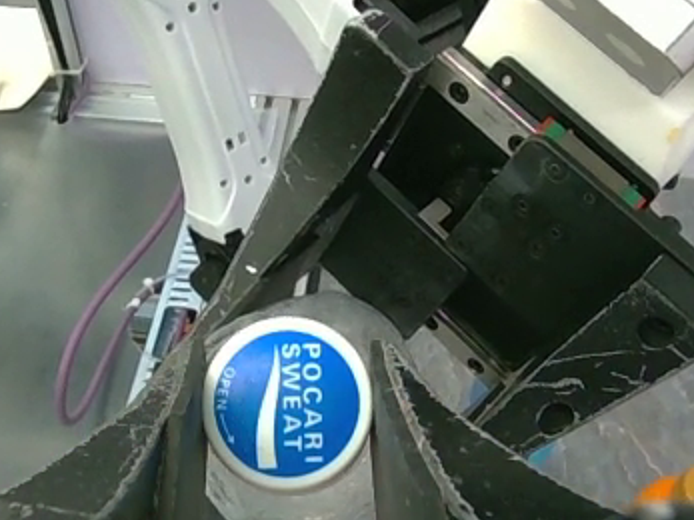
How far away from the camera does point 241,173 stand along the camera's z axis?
0.533 meters

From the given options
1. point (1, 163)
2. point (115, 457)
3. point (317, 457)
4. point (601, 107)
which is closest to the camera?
point (115, 457)

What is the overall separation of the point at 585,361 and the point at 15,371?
1.835ft

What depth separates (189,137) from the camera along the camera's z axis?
20.05 inches

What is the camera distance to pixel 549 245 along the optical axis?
196mm

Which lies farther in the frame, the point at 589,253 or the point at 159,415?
the point at 589,253

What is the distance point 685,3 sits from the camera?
13.7 cm

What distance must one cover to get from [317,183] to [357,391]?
87 millimetres

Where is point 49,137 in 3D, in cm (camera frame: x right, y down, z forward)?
(-32.0, -13.2, 81.9)

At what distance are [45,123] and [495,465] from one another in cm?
83.8

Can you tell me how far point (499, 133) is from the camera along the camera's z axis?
19.6cm

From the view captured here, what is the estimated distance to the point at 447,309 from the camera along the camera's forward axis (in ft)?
0.806

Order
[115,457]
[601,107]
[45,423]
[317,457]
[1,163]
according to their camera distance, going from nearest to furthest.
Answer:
[115,457], [317,457], [601,107], [45,423], [1,163]

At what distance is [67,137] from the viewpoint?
32.20 inches

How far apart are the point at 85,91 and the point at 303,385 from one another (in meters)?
0.817

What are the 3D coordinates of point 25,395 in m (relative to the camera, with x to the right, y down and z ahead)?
(-0.261, 0.109, 0.618)

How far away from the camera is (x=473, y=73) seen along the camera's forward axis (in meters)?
0.194

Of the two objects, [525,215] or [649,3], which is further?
[525,215]

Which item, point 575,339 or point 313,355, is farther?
point 575,339

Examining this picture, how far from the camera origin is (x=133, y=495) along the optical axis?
0.082 meters

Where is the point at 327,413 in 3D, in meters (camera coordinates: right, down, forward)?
(-0.003, 0.024, 0.125)

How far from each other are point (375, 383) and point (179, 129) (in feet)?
1.360

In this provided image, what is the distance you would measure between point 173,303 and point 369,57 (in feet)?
1.746
